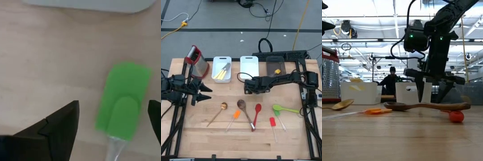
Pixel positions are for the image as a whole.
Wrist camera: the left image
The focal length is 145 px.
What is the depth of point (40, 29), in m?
0.12
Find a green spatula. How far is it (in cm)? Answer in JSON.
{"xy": [122, 104], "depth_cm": 12.1}
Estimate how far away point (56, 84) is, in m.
0.13
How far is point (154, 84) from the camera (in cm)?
11.6
